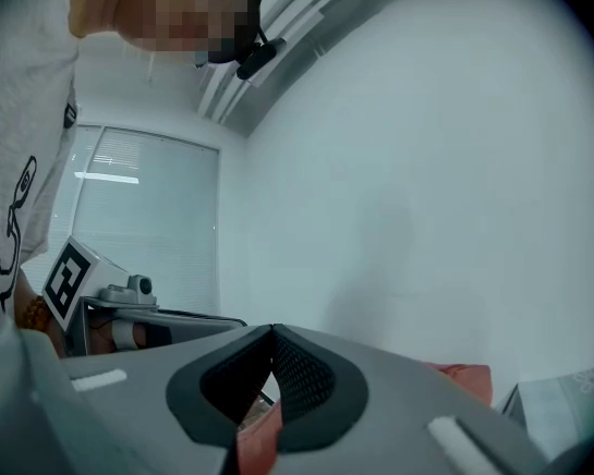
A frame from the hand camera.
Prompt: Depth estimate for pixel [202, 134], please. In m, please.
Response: 1.383 m

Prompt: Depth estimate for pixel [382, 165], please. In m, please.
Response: 0.686 m

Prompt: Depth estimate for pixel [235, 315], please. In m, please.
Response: 1.297 m

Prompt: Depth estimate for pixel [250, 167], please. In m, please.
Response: 1.578 m

